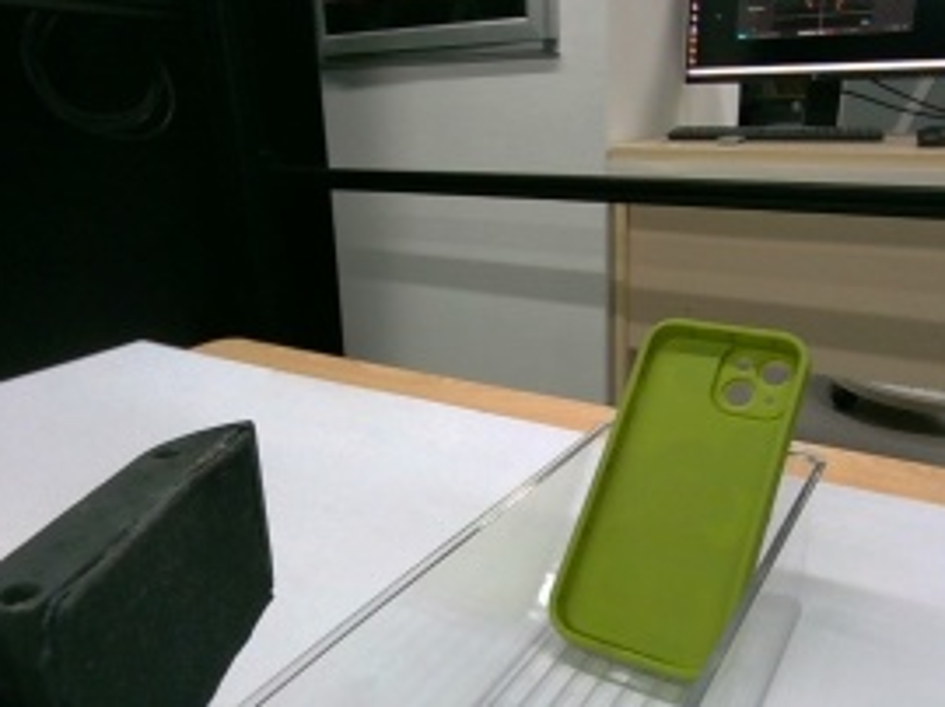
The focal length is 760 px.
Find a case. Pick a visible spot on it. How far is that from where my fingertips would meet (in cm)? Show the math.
Where the fingertips would meet: at (611, 445), depth ≈ 11.2 cm
Case: at (680, 495), depth ≈ 32.0 cm
Forward = object depth - fingertip depth = 32.0 - 11.2 = 20.8 cm
Right of the fingertips ≈ 4.6 cm
Down from the fingertips ≈ 3.3 cm
Total distance = sqrt(forward^2 + right^2 + down^2) = sqrt(20.8^2 + 4.6^2 + 3.3^2) = 21.6 cm
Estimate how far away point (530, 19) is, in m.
1.452
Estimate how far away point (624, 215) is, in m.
1.556
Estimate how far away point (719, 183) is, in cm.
112.3
